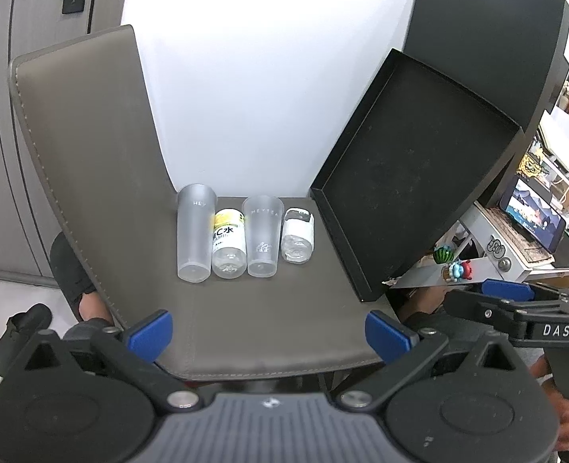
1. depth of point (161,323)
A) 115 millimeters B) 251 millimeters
A
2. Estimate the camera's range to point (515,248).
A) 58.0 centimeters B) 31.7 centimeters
B
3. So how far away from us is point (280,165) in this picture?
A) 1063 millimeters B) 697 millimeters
B
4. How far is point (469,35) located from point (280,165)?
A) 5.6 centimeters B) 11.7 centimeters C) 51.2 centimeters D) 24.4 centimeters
C
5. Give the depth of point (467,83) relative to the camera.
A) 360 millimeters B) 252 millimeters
A
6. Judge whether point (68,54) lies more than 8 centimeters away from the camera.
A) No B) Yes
B
